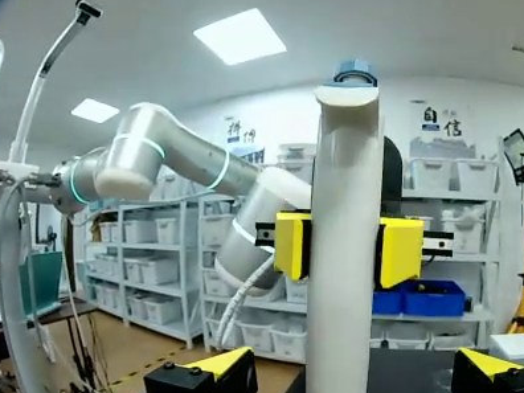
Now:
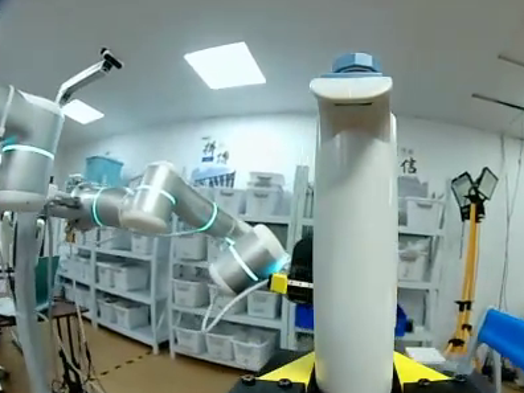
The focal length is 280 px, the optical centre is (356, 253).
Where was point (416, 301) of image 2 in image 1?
[472, 275]
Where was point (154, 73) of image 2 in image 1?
[164, 58]
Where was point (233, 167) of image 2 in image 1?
[261, 144]
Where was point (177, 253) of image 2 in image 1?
[206, 239]
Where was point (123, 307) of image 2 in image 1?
[154, 302]
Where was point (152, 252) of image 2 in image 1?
[180, 241]
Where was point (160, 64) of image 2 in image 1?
[170, 46]
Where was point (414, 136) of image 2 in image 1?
[453, 97]
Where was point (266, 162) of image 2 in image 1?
[297, 134]
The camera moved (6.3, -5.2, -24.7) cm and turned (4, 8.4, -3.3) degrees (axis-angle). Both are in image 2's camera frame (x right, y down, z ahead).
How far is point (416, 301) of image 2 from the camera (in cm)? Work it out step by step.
In image 1: (472, 275)
Lens distortion: too large to triangulate
Depth by eye ≈ 260.8 cm
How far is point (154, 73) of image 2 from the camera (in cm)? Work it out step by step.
In image 1: (164, 58)
Lens distortion: too large to triangulate
Depth by eye ≈ 171.5 cm
